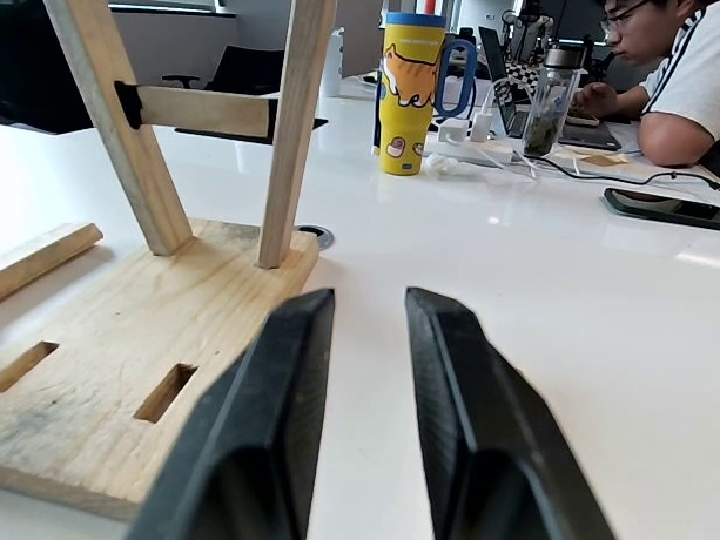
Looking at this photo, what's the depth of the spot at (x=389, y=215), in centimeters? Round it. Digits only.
44
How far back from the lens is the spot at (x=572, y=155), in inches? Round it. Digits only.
28
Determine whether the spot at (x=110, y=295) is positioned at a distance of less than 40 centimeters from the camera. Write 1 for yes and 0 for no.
1
